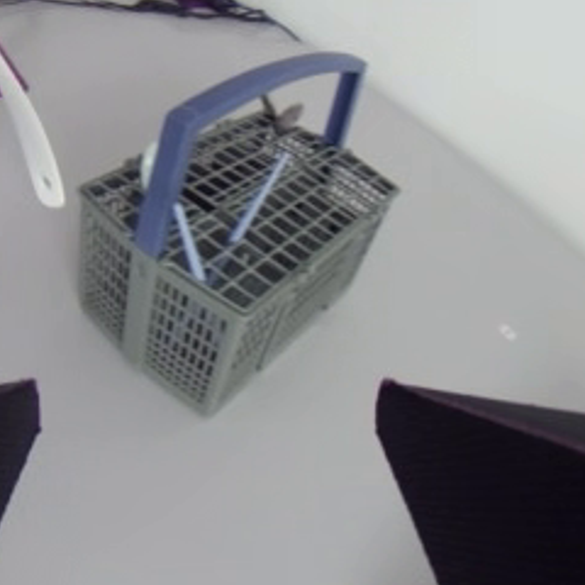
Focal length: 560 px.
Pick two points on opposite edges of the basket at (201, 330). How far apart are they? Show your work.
Real size ≈ 26.7 cm
Opposite edges: (108, 336), (352, 112)
Size in pixels = √((352 - 108)² + (336 - 112)²) = 331 px
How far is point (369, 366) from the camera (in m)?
0.450
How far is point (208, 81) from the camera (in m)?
0.802
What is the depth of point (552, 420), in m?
0.066
